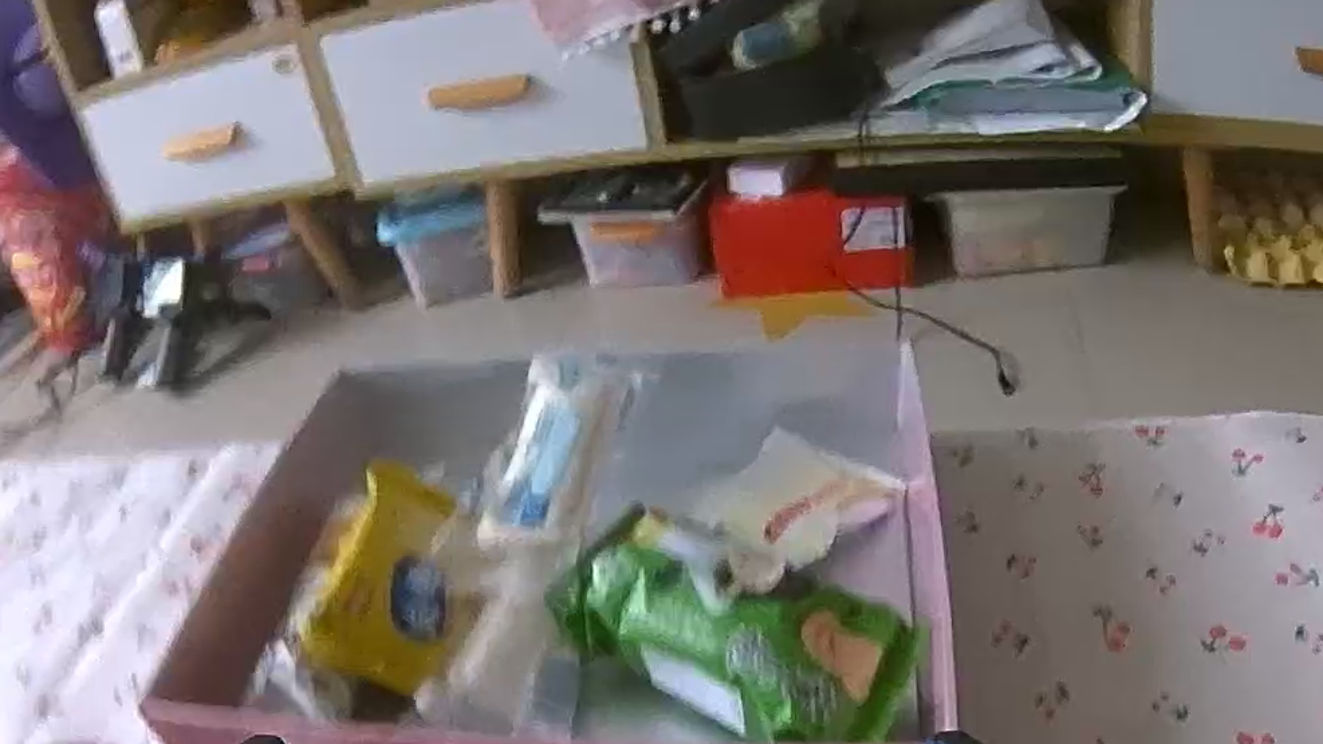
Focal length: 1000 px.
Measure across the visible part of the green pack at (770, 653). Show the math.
Real size ≈ 11.0 cm
Opposite edges: (566, 574), (898, 703)
Size in the image = √((898 − 566)² + (703 − 574)²) = 356 px
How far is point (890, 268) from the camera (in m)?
1.077
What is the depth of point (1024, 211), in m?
1.025
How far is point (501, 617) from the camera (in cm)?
32.4
